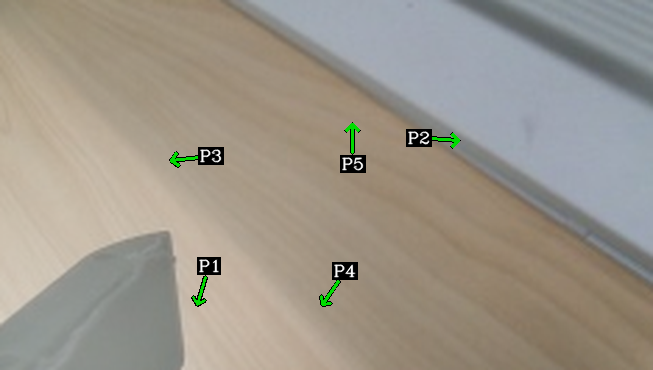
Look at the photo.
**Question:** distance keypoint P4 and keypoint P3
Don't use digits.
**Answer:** Four inches

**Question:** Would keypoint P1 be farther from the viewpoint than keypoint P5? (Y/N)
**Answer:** N

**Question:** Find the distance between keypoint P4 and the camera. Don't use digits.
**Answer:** Nine inches

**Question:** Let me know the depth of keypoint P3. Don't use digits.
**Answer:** Eleven inches

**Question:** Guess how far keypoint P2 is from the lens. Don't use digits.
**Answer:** Ten inches

